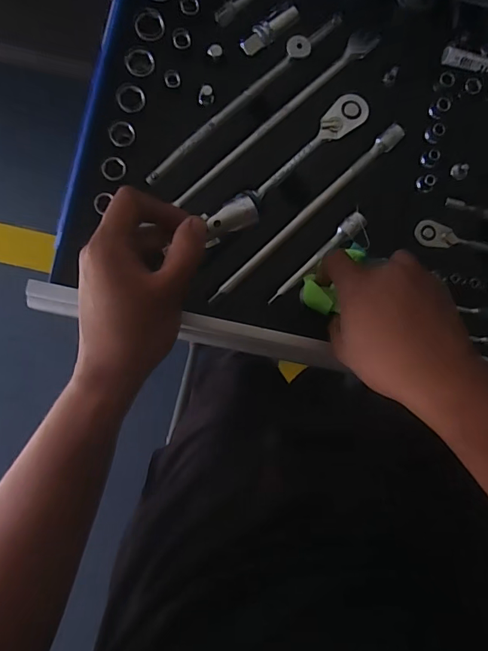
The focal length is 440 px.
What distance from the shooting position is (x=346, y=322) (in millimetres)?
320

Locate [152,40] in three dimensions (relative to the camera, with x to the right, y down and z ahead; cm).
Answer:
(-7.9, -24.7, 38.4)

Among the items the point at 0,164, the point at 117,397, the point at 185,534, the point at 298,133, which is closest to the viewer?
the point at 117,397

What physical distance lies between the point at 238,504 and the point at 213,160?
30.6 centimetres

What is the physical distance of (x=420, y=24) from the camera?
41.3cm

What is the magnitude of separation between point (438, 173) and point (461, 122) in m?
0.052

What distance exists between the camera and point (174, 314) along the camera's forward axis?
0.297 meters

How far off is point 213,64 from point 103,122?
0.114m

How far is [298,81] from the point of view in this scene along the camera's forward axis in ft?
1.341

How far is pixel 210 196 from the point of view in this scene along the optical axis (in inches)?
15.25

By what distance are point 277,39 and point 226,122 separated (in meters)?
0.093

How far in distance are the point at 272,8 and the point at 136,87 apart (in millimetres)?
149

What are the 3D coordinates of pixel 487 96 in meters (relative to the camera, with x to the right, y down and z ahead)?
(0.235, -0.221, 0.426)

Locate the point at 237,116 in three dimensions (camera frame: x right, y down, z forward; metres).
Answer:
(-0.006, -0.189, 0.400)

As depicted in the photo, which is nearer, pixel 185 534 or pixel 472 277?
pixel 185 534

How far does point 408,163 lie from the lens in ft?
1.388

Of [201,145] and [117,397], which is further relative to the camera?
[201,145]

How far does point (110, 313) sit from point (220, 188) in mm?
173

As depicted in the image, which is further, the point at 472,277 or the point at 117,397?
the point at 472,277

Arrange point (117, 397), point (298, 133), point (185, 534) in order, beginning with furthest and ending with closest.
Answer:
1. point (298, 133)
2. point (185, 534)
3. point (117, 397)

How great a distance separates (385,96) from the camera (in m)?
0.419

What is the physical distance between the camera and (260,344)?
0.360 metres

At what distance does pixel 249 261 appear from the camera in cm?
39.3
